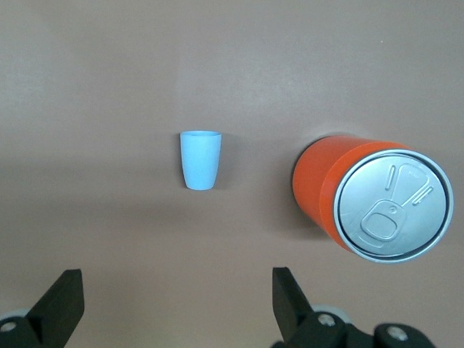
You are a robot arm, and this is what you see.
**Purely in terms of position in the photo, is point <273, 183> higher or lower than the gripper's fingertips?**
Point <273, 183> is higher in the photo.

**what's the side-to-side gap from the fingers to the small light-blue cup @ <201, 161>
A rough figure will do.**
2cm to the right, approximately.

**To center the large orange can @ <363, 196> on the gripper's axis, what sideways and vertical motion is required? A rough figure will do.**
It's 25cm to the right and 3cm down in the gripper's frame.

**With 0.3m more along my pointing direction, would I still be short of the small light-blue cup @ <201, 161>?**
yes

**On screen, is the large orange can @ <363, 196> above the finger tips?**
Yes.

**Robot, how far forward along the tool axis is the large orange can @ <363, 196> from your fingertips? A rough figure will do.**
Roughly 29cm ahead of the tips.

